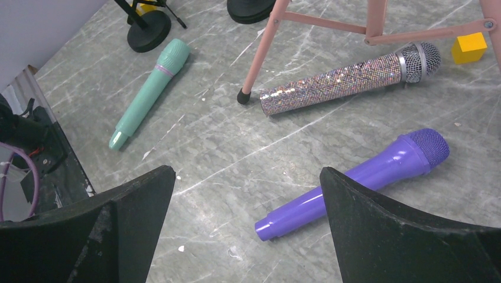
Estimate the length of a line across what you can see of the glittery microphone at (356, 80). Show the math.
True size ≈ 22.7 cm
Edge pixels: (263, 110), (439, 54)
Size in the image = √((439 − 263)² + (110 − 54)²) = 185 px
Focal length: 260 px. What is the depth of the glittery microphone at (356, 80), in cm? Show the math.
Depth = focal length × true size / size in the image = 260 × 22.7 / 185 = 31.9 cm
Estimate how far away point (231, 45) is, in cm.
48.0
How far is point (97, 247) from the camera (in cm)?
8.0
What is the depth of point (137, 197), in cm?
10.7
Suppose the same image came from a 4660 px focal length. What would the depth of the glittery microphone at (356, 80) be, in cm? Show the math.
Depth = focal length × true size / size in the image = 4660 × 22.7 / 185 = 571.8 cm
